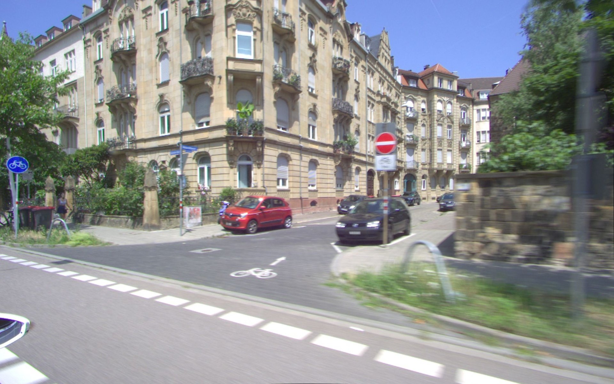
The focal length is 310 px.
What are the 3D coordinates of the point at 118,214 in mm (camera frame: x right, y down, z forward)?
(-9493, 800, 15742)

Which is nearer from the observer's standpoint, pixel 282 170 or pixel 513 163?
pixel 513 163

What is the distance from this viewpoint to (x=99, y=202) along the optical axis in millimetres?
16415

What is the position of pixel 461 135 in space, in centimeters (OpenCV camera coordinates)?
(2721, -1060, 5536)

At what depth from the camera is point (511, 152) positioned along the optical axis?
390 inches

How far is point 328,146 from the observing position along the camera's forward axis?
27.0 meters

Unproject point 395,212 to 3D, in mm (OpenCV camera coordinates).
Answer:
(2937, 466, 10432)

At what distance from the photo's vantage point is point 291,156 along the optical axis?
72.6ft

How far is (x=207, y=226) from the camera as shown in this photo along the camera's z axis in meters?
15.6

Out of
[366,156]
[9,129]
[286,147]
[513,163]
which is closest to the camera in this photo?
[513,163]

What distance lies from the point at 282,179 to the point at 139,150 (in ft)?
37.2

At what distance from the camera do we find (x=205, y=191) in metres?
20.2

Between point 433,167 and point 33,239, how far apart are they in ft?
156

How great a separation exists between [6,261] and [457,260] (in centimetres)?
1098

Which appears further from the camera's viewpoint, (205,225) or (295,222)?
(295,222)

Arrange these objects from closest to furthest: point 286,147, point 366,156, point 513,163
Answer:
point 513,163 < point 286,147 < point 366,156

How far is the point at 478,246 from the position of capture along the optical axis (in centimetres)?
687

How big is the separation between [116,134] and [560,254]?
95.0ft

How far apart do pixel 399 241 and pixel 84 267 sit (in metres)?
8.89

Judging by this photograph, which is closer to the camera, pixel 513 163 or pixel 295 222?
pixel 513 163

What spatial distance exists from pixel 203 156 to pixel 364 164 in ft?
61.7

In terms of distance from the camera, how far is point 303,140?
78.0ft

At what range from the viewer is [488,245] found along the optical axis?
6841 mm
